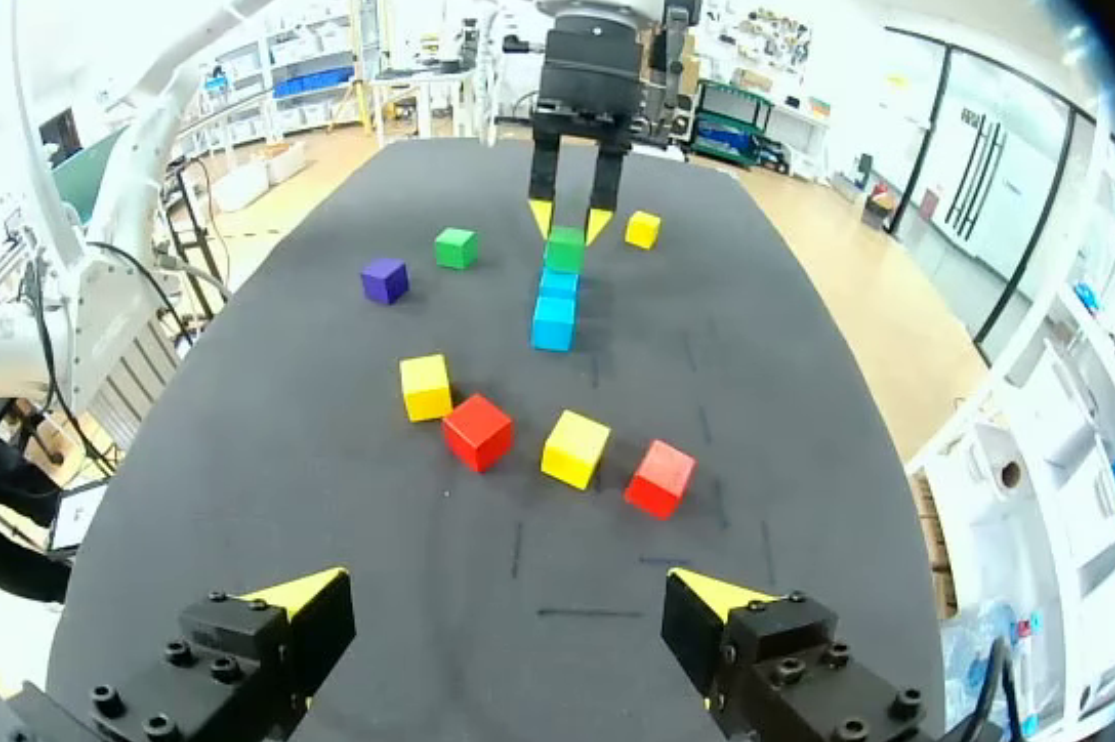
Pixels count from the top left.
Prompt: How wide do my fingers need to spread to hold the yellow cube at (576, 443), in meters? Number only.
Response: 0.030

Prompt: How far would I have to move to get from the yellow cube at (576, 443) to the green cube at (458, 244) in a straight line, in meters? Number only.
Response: 0.243

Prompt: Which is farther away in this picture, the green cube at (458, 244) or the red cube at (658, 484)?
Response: green cube

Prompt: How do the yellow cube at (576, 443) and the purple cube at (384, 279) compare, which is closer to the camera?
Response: yellow cube

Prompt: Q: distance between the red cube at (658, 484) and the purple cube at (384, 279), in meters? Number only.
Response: 0.274

